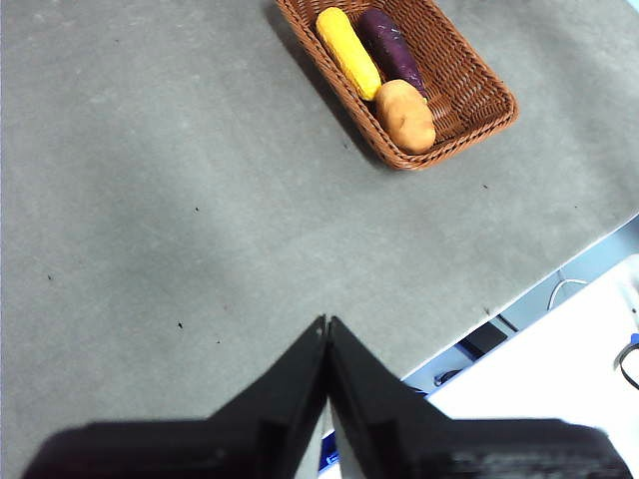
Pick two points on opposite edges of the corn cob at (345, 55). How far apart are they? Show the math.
True size ~ 3.5 cm
Edges: (336, 61), (362, 46)
Size in the image = sqrt((362 - 336)**2 + (61 - 46)**2) = 30 px
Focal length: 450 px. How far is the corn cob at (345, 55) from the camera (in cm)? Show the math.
Distance from the camera = focal length * true size / size in the image = 450 * 3.5 / 30 = 52.5 cm
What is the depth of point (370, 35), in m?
0.580
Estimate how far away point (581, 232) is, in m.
0.562
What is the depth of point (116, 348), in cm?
39.9
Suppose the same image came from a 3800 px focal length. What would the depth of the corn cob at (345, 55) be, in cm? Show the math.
Distance from the camera = focal length * true size / size in the image = 3800 * 3.5 / 30 = 443.3 cm
